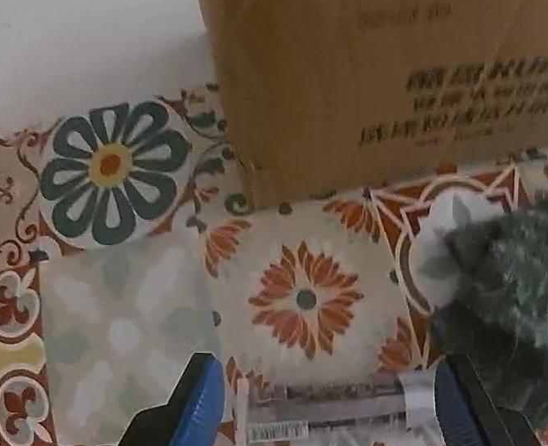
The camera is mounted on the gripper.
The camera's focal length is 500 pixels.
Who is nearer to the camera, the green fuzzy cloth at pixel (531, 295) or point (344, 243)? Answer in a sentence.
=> For the green fuzzy cloth at pixel (531, 295) versus point (344, 243), closer to the camera is the green fuzzy cloth at pixel (531, 295).
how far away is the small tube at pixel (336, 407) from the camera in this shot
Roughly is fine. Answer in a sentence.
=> The camera's distance to the small tube at pixel (336, 407) comes out to 21 cm.
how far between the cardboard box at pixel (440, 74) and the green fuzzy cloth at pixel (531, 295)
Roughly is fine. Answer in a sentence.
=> The actual distance between the cardboard box at pixel (440, 74) and the green fuzzy cloth at pixel (531, 295) is close to 11 cm.
